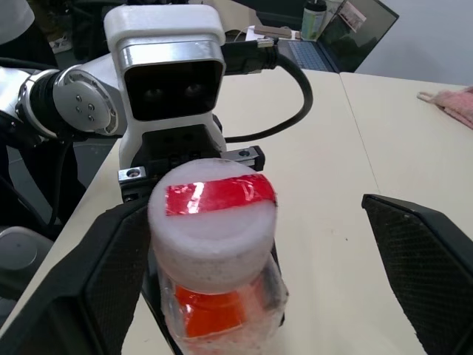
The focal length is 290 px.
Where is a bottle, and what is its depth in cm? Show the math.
Pixel: (212, 207)
Opposite edges: (158, 266), (269, 251)
Apparent size = √((269 - 158)² + (266 - 251)²) = 112 px
Actual size ≈ 3.6 cm
Distance = focal length · actual size / apparent size = 290 · 3.6 / 112 = 9.3 cm
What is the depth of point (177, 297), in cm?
10.4
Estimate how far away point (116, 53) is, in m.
0.106
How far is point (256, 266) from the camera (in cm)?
9.3
